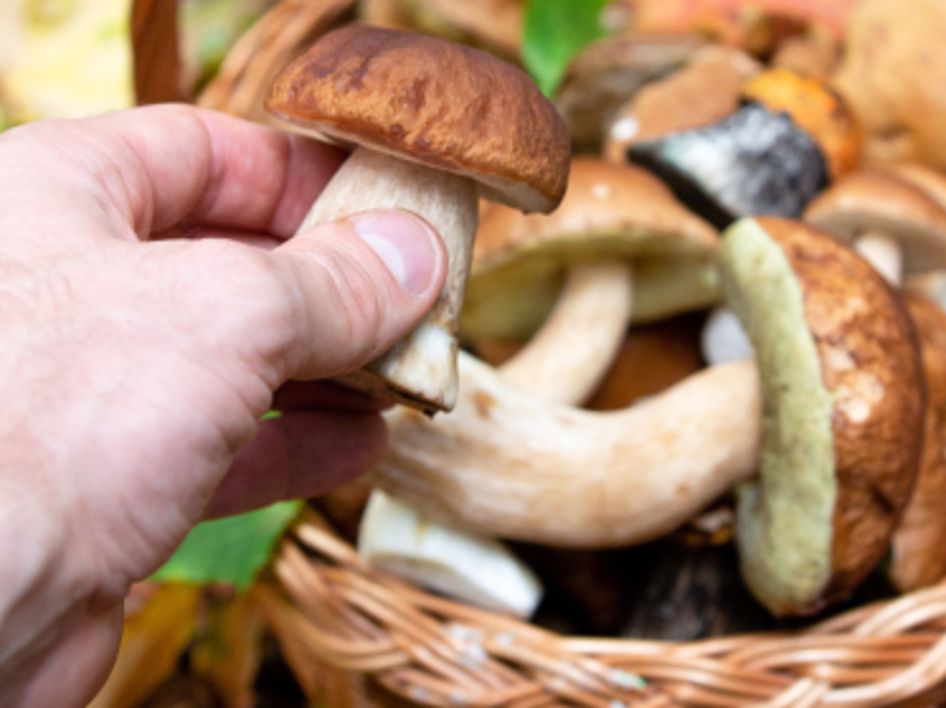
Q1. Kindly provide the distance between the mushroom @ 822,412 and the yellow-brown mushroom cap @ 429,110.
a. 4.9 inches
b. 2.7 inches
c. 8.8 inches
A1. a

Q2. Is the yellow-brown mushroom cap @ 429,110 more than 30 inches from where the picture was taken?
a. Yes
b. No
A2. b

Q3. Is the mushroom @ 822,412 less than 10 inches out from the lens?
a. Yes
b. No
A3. b

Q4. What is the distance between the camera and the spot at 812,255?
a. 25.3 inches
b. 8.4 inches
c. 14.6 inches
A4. c

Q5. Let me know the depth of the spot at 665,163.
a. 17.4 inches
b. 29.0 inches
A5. a

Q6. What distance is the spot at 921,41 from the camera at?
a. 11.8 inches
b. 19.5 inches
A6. b

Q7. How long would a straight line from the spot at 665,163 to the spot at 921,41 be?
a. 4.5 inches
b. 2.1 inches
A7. a

